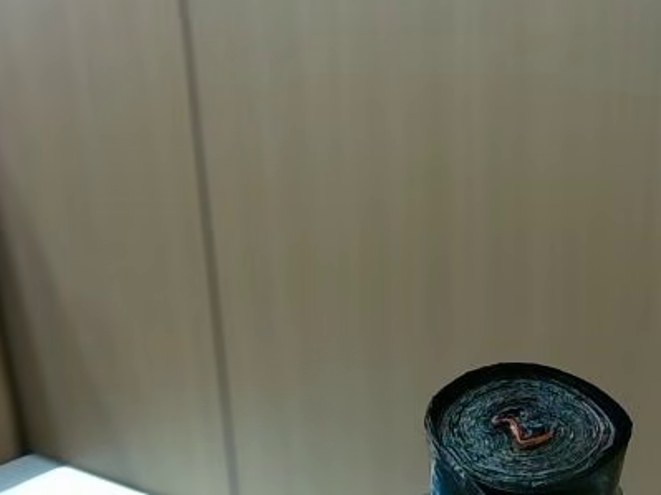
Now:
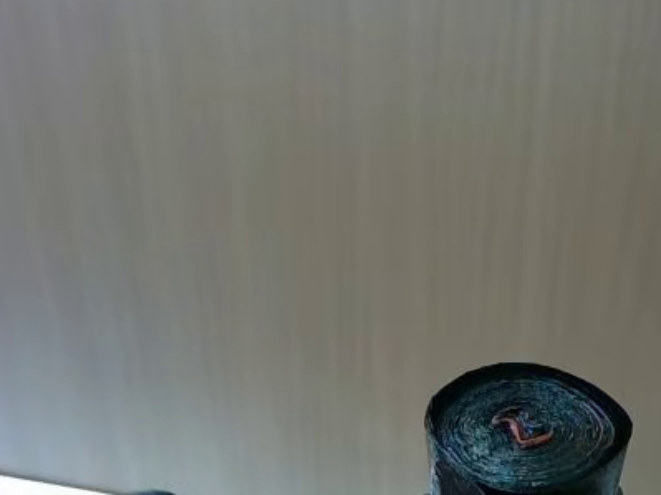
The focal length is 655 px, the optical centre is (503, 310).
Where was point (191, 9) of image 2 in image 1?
[513, 160]
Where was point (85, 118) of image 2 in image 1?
[412, 250]
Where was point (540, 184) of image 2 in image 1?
out of view
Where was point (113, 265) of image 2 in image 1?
[418, 375]
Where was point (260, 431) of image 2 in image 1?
out of view
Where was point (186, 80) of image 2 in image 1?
[501, 219]
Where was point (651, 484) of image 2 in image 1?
out of view
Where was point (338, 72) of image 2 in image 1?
[643, 211]
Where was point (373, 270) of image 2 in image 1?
out of view
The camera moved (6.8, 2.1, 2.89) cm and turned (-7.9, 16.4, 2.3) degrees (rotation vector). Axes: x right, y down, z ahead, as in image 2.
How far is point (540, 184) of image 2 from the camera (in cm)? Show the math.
Same point in image 1: out of view, so can't triangulate
Depth by eye ≈ 41.8 cm
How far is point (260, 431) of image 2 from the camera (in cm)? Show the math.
Same point in image 1: out of view, so can't triangulate
Depth by eye ≈ 52.8 cm
